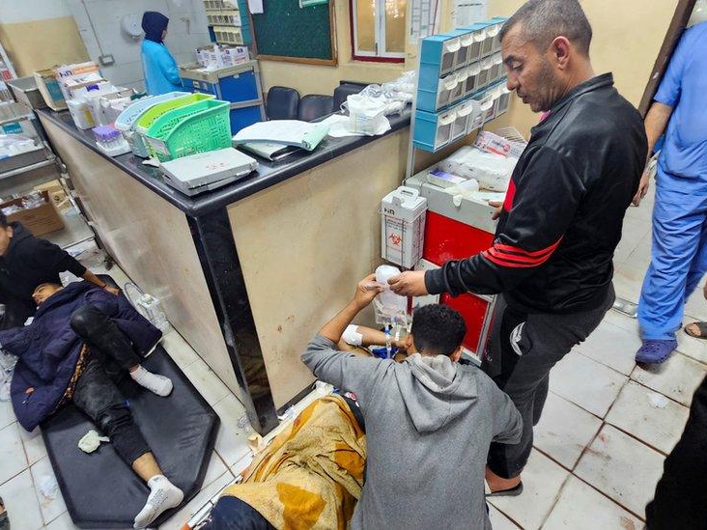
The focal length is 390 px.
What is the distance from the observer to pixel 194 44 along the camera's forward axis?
531 centimetres

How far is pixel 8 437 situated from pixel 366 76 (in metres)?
3.64

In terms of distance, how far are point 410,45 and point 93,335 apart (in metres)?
2.93

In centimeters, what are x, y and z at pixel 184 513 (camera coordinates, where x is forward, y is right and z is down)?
(152, -69, 102)

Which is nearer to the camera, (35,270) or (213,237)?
(213,237)

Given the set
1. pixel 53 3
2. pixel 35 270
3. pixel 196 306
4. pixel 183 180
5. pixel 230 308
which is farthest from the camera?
pixel 53 3

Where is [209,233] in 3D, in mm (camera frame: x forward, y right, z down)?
(1183, -459, -100)

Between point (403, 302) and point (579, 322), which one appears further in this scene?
point (403, 302)

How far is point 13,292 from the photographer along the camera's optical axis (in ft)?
6.85

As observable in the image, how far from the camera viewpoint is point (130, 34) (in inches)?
176

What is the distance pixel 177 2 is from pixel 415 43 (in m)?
3.78

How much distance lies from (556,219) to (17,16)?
17.1 feet

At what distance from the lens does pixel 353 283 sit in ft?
6.43

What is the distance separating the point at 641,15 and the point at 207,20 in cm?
508

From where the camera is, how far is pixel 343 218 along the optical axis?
1693 millimetres

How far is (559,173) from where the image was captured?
3.19 ft

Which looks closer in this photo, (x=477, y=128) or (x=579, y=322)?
(x=579, y=322)

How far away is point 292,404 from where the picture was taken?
1.94 metres

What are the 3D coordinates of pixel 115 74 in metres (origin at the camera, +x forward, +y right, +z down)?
(4.56, -2.99, -2.38)

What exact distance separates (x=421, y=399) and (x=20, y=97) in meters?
3.53

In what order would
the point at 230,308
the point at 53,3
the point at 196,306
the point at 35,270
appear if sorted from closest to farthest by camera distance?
the point at 230,308 < the point at 196,306 < the point at 35,270 < the point at 53,3

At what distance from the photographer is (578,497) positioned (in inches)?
63.6

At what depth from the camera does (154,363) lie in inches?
82.4
